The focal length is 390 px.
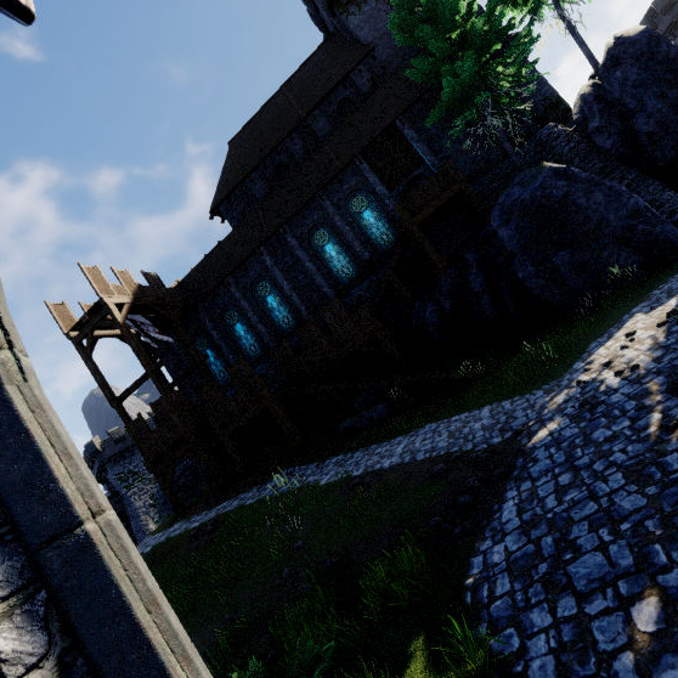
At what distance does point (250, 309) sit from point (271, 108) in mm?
16414

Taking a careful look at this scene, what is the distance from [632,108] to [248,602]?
2296cm

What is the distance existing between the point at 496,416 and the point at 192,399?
73.4 ft

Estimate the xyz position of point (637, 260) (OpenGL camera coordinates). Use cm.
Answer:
(1143, 301, -1437)

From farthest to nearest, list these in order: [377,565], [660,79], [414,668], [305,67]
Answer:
[305,67] → [660,79] → [377,565] → [414,668]

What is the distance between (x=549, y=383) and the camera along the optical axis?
1042cm

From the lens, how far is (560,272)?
16.1 metres

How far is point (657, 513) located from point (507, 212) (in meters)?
15.0

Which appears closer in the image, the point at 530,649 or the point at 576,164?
the point at 530,649

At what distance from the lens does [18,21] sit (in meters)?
1.38

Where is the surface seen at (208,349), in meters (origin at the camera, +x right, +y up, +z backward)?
(-8.79, -0.68, -26.83)

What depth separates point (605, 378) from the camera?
812 cm

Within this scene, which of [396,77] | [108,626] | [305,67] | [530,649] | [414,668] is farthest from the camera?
[305,67]

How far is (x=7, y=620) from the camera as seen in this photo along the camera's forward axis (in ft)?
6.37

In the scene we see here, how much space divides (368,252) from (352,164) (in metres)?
5.21

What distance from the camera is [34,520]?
7.12 feet

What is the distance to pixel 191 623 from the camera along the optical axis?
418 inches

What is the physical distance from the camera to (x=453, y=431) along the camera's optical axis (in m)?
10.9

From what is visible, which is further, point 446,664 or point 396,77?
point 396,77

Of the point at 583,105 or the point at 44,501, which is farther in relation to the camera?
the point at 583,105

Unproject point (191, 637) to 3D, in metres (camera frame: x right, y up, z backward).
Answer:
(-3.71, -7.56, -10.04)

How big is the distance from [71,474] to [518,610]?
14.3ft

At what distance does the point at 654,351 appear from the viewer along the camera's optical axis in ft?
25.2
